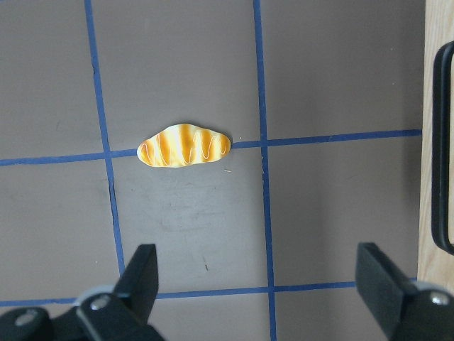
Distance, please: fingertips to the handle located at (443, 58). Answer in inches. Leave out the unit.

8.5

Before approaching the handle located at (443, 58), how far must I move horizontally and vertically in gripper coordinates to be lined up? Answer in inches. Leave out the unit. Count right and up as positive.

5.8, 4.0

